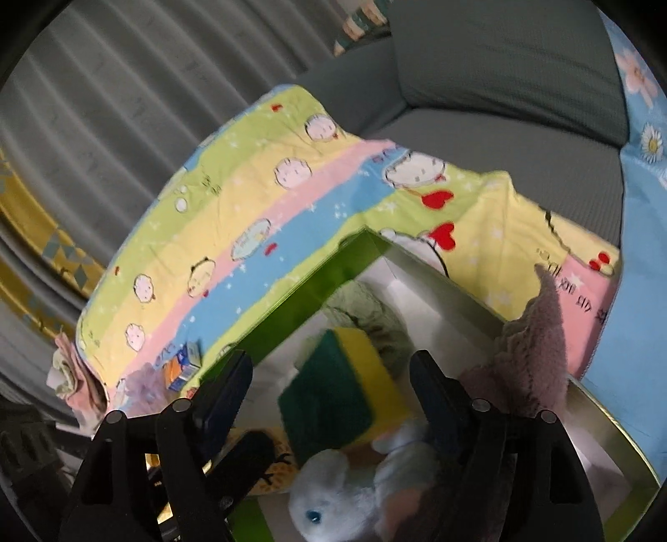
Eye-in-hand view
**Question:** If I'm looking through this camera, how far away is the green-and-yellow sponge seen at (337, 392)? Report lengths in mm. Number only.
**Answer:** 132

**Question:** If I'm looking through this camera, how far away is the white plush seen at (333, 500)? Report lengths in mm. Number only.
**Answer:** 94

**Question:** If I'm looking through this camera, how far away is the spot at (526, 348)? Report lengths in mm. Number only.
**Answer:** 74

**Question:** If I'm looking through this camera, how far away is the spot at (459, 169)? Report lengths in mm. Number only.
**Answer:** 294

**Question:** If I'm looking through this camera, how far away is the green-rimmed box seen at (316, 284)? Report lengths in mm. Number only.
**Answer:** 208

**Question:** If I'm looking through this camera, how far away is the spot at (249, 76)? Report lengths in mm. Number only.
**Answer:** 729

